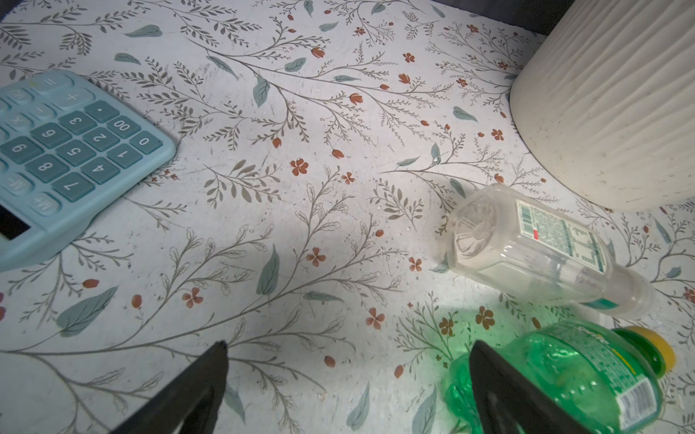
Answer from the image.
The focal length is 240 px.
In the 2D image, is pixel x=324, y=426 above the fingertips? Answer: no
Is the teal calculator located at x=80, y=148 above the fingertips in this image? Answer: yes
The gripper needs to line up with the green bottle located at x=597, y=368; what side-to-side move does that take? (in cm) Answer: 14.0 cm right
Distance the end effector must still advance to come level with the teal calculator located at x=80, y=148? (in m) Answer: 0.112 m
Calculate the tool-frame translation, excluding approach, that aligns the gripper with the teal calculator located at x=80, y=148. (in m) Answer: 0.183 m left, 0.052 m up
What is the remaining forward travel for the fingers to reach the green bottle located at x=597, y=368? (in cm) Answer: 2.3 cm
